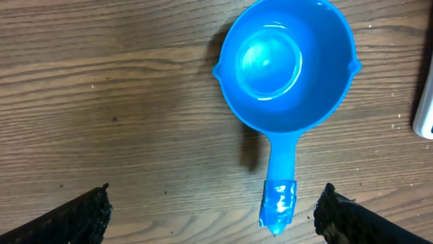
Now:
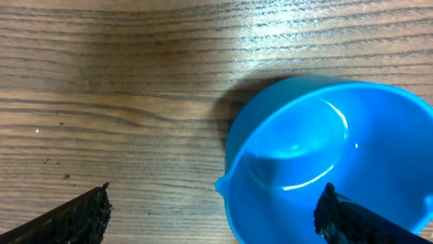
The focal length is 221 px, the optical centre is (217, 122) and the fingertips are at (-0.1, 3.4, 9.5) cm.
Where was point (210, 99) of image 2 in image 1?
[204, 43]
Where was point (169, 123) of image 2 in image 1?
[179, 65]
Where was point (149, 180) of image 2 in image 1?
[171, 112]
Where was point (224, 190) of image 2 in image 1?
[220, 75]
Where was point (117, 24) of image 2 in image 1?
[136, 1]
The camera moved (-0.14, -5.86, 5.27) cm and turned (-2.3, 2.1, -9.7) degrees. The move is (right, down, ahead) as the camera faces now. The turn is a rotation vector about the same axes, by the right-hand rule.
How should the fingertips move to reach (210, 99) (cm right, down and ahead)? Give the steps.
Same point in image 1: (204, 43)
Lens distortion: small
Corrected for the turn = (204, 43) rotated by (2.3, -2.1, 9.7) degrees = (210, 31)
Shift in y = 31 − 99 = -68 px
Pixels from centre = 31 − 122 = -91 px
Depth = (focal length × move down − pixels from centre × move ahead) ÷ shift = (221 × (-5.86) − (-91) × 5.27) ÷ (-68) = (-1295.06 − (-479.57)) ÷ (-68) = -815.49 ÷ (-68) = 12.0 cm
Right of the camera = (x − centre x) × depth ÷ focal length = (210 − 217) × 12.0 ÷ 221 = -0.4 cm
Down from the camera = (y − centre y) × depth ÷ focal length = (99 − 122) × 12.0 ÷ 221 = -1.2 cm
Offset = (right, down, depth) − fingertips = (-0.4, -1.2, 12.0) − (-0.1, 3.4, 9.5) = (-0.3, -4.6, 2.5) cm
Between the fingers? no
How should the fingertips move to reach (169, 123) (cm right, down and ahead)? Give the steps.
Same point in image 1: (179, 65)
Lens distortion: small
Corrected for the turn = (179, 65) rotated by (2.3, -2.1, 9.7) degrees = (181, 49)
Shift in y = 49 − 123 = -74 px
Pixels from centre = 49 − 122 = -73 px
Depth = (focal length × move down − pixels from centre × move ahead) ÷ shift = (221 × (-5.86) − (-73) × 5.27) ÷ (-74) = (-1295.06 − (-384.71)) ÷ (-74) = -910.35 ÷ (-74) = 12.3 cm
Right of the camera = (x − centre x) × depth ÷ focal length = (169 − 217) × 12.3 ÷ 221 = -2.7 cm
Down from the camera = (y − centre y) × depth ÷ focal length = (123 − 122) × 12.3 ÷ 221 = 0.1 cm
Offset = (right, down, depth) − fingertips = (-2.7, 0.1, 12.3) − (-0.1, 3.4, 9.5) = (-2.6, -3.3, 2.8) cm
Between the fingers? no
